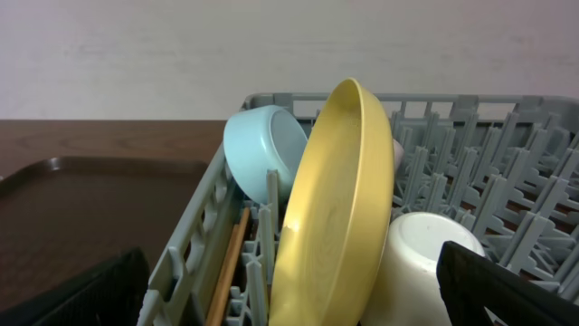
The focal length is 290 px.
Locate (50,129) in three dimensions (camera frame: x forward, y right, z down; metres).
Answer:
(0.592, -0.482, -0.065)

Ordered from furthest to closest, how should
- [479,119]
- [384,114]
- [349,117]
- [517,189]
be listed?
1. [479,119]
2. [517,189]
3. [349,117]
4. [384,114]

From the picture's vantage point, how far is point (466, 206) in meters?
0.367

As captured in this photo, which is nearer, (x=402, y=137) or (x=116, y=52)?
(x=402, y=137)

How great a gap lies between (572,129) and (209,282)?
0.523m

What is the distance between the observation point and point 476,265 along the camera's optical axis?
0.079 m

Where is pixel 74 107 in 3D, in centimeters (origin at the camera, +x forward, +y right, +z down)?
(61.8, -45.1, -11.5)

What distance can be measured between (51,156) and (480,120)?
0.708m

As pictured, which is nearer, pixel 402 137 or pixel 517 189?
pixel 517 189

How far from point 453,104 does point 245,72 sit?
36.7 centimetres

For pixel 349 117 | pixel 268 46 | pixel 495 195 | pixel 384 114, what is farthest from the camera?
pixel 268 46

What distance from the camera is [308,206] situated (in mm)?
285

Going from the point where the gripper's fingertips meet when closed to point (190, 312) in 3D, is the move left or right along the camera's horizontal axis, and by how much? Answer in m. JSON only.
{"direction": "left", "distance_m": 0.072}

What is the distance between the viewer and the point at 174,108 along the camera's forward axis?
0.611 metres

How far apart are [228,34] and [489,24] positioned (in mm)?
468

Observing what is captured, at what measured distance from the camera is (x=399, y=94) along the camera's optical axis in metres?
0.445

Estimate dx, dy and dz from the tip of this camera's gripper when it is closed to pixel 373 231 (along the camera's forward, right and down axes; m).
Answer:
(0.022, 0.035, -0.007)

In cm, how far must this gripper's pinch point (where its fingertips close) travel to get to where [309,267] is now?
17.0

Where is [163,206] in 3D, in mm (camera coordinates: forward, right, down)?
(378, -159, 58)

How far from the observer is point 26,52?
22.30 inches

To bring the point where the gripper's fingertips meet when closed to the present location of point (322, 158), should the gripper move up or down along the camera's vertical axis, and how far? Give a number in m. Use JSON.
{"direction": "up", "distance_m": 0.038}

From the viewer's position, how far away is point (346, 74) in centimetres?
56.6

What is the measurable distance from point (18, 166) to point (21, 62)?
0.250 m

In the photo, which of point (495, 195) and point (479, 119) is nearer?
point (495, 195)

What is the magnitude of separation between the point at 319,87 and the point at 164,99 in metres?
0.318

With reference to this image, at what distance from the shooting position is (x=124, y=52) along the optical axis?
0.556 m

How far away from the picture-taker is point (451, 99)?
1.450 feet
